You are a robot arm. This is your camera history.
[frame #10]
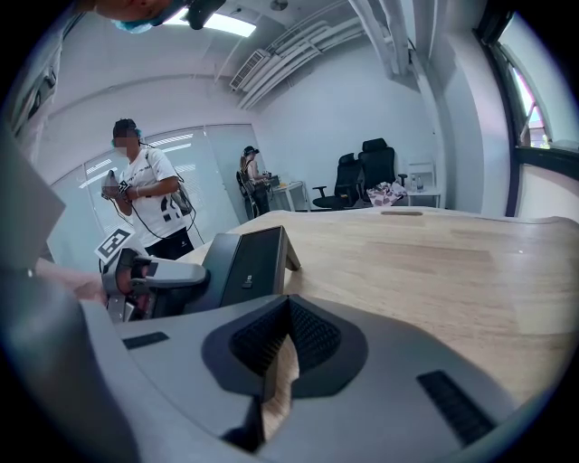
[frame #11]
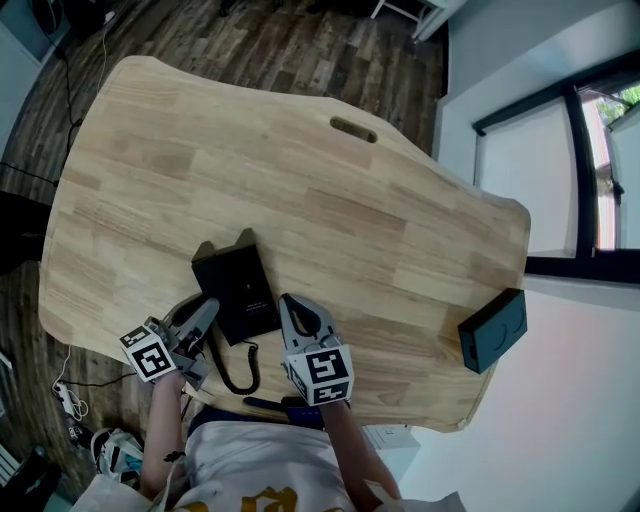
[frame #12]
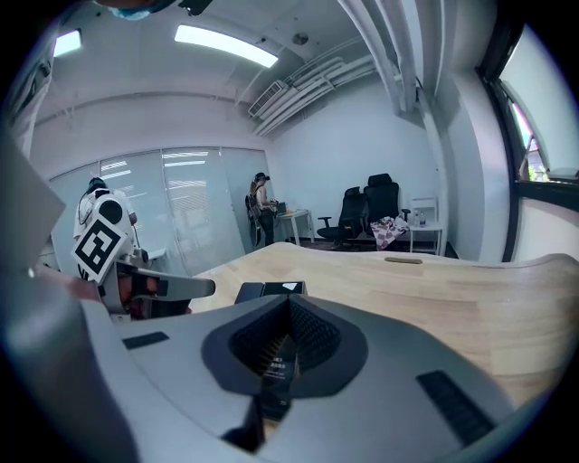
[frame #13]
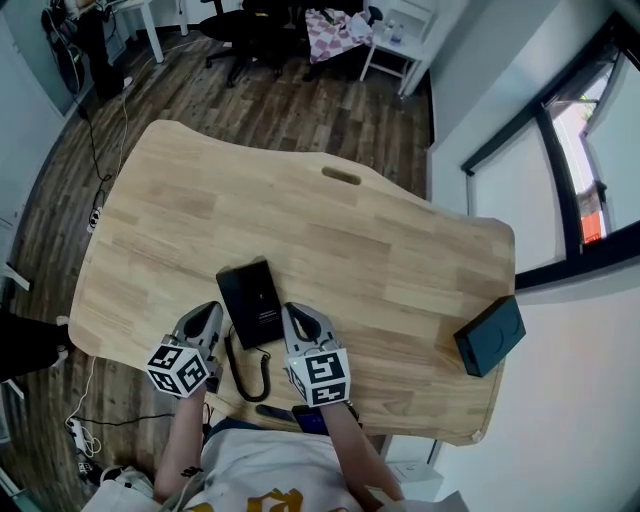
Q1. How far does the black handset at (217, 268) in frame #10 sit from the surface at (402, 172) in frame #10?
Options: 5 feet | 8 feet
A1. 8 feet

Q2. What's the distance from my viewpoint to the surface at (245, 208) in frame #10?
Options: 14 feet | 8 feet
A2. 8 feet

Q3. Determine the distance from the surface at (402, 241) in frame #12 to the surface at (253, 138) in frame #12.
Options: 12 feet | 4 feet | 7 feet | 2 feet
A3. 12 feet

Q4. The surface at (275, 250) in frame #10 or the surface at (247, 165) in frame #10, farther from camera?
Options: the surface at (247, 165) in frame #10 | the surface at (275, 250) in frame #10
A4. the surface at (247, 165) in frame #10

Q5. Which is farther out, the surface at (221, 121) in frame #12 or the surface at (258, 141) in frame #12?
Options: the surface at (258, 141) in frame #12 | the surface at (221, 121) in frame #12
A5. the surface at (258, 141) in frame #12

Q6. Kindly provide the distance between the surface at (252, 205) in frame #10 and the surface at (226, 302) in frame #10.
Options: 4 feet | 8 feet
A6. 8 feet

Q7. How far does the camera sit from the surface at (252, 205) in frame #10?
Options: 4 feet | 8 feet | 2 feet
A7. 8 feet

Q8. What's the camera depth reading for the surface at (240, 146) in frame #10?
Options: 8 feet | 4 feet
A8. 8 feet

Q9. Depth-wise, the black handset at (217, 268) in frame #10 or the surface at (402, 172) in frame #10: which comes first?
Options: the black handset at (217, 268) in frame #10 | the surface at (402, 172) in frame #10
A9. the black handset at (217, 268) in frame #10

